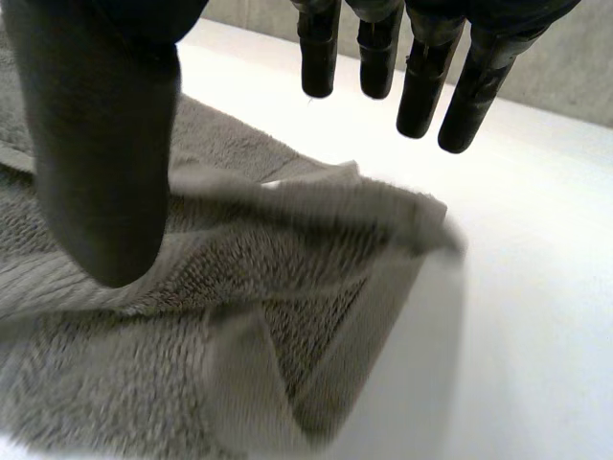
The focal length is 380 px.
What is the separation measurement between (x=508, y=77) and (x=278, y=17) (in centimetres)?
34.6

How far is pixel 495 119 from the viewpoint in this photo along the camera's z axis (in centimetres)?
43.8

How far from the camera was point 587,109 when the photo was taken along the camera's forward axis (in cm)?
48.5

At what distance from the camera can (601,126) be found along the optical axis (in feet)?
1.598

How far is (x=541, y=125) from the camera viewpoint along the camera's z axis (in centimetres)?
44.7

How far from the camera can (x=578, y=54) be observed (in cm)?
46.1

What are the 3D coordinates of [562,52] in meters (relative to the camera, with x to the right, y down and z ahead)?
(0.324, -0.218, 0.466)

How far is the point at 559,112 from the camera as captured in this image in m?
0.497

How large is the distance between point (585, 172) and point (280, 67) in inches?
14.10

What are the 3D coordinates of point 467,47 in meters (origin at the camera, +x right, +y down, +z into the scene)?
(0.220, -0.240, 0.500)

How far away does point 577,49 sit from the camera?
18.08 inches

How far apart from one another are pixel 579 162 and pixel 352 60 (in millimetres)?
325

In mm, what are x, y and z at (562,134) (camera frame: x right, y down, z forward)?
(297, -106, 428)

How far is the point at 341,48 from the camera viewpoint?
564 millimetres

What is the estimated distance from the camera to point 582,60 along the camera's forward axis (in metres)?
0.462

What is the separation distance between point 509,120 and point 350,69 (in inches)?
8.42

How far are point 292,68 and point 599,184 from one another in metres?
0.360

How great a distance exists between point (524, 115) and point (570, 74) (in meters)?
0.084
